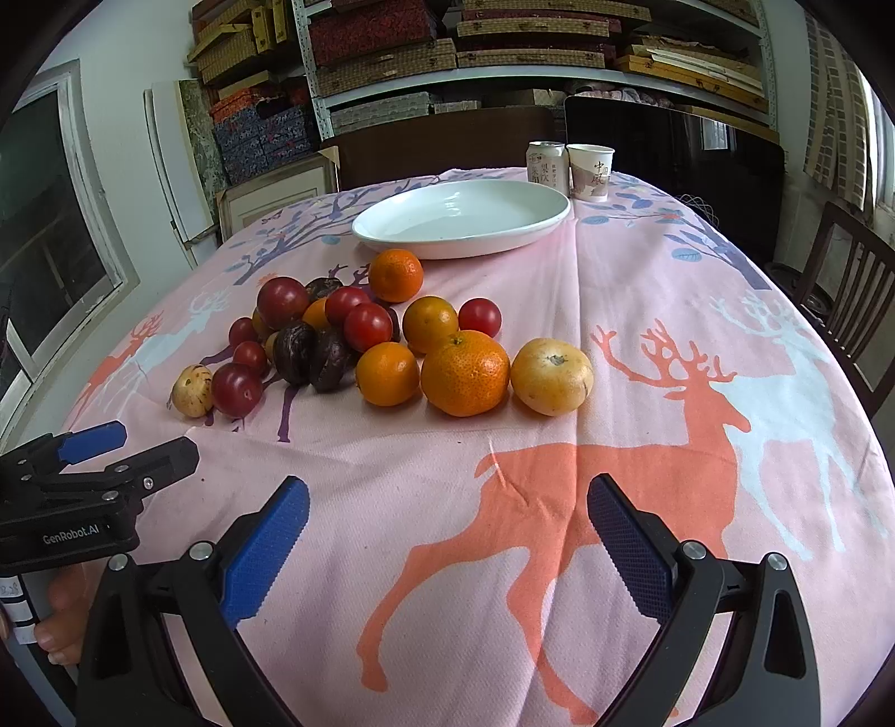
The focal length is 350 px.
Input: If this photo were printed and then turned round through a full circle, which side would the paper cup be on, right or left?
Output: right
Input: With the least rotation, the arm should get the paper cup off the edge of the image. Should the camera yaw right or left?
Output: left
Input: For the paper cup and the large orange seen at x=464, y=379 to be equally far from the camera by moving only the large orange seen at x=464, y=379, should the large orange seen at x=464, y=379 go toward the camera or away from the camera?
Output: away from the camera
